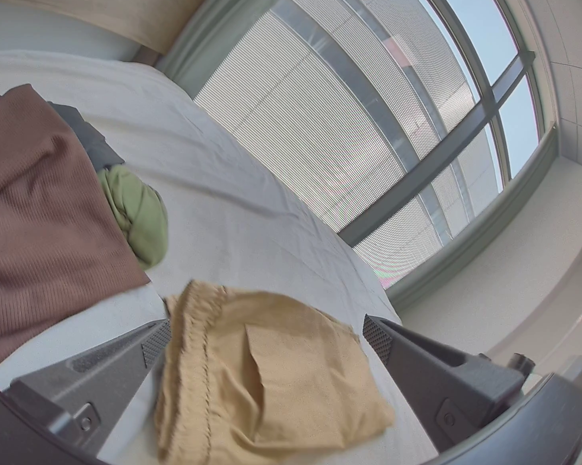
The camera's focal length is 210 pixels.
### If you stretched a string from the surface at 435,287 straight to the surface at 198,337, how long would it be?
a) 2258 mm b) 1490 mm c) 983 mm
a

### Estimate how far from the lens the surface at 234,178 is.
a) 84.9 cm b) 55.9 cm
b

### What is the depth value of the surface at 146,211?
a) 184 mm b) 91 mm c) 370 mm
a

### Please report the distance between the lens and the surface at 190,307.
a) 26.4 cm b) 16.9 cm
b

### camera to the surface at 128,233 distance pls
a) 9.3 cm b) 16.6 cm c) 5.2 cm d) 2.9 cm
b

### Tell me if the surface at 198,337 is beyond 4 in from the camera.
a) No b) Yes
b

